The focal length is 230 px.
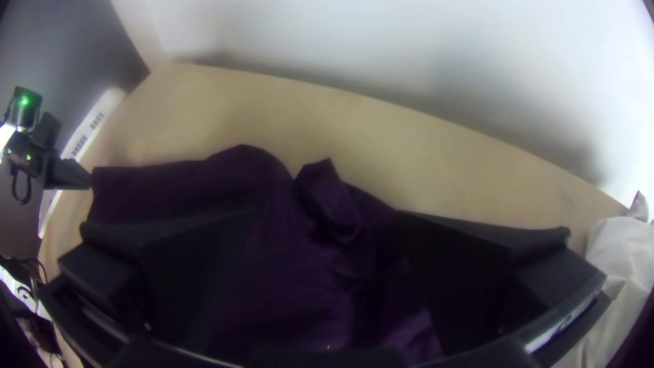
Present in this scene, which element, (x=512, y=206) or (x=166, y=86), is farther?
(x=166, y=86)

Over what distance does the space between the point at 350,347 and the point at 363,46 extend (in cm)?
39.4

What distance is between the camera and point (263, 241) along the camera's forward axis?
0.142 m

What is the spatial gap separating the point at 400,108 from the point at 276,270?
222mm

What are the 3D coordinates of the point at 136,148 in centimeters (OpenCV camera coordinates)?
(-33.6, -1.3, 31.0)

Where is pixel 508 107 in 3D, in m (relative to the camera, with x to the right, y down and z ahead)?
(0.292, -0.079, 0.289)

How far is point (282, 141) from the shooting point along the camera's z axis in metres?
0.263

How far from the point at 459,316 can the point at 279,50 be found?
515 mm

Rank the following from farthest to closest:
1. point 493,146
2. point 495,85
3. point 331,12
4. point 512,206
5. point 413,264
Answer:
1. point 331,12
2. point 495,85
3. point 493,146
4. point 512,206
5. point 413,264

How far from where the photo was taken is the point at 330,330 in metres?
0.108

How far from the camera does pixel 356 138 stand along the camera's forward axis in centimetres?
25.0

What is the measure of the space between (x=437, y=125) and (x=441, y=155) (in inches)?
1.70

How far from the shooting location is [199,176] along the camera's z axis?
8.33 inches

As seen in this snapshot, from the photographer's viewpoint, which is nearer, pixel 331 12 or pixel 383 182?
pixel 383 182

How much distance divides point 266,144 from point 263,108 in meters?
0.065

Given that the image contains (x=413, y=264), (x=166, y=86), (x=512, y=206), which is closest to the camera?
(x=413, y=264)

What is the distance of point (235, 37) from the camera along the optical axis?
48.7 cm

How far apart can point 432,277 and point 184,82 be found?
0.510 m

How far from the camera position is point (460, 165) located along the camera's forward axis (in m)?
0.211

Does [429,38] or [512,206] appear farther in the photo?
[429,38]

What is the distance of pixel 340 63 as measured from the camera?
0.413 meters

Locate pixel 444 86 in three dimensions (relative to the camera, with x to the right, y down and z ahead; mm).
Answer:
(191, -115, 338)

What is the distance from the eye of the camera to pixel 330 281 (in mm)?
122
